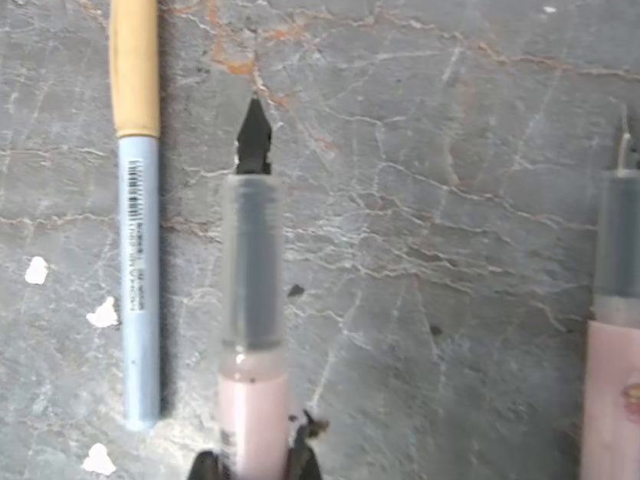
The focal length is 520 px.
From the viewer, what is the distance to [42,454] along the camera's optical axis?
0.162m

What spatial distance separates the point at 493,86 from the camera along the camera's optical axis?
5.64 inches

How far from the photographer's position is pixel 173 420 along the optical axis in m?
0.155

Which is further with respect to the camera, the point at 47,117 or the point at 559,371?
the point at 47,117

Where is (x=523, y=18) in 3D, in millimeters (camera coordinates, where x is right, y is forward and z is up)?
(53, 143, 55)

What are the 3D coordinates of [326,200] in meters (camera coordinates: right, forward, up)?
(0.001, 0.149, 0.011)

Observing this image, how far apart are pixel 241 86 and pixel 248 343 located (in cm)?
9.1

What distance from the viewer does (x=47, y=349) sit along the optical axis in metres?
0.164

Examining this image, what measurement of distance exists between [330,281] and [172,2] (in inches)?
3.92

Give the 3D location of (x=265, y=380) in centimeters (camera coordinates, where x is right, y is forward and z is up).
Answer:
(-1.0, 8.9, -2.2)

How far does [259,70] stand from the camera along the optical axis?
15.5cm

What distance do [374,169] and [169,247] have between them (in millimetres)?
66

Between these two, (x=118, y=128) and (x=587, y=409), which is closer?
(x=587, y=409)

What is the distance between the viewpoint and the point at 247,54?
6.16 inches

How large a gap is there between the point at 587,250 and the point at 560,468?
0.159ft

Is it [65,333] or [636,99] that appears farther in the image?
[65,333]

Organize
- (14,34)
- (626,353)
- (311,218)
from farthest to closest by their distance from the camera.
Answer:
(14,34) > (311,218) > (626,353)

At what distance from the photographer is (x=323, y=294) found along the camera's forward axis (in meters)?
0.148

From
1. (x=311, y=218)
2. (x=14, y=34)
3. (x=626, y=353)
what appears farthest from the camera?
(x=14, y=34)

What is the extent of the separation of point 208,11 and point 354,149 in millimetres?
65

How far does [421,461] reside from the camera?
0.142m

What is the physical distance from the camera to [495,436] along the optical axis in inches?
5.49

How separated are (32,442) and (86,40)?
0.127 meters
